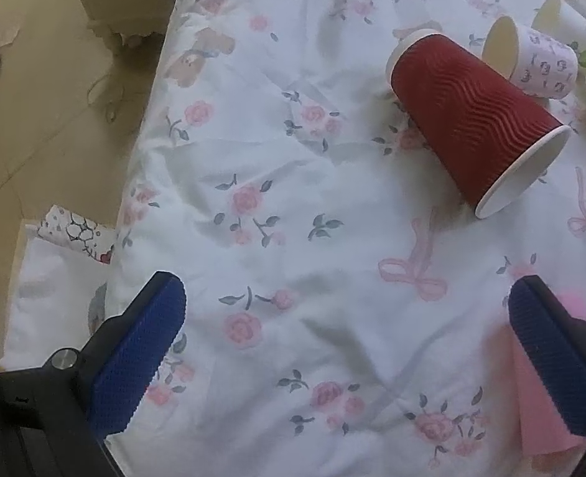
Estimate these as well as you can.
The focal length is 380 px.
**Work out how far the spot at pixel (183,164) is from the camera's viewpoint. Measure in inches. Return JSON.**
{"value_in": 9.7}

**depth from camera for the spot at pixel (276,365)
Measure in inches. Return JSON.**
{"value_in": 8.5}

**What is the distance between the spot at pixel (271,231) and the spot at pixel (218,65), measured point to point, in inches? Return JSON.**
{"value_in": 5.4}

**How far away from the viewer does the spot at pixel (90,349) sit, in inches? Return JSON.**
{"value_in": 3.2}

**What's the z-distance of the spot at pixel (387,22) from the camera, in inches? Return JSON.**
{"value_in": 12.1}

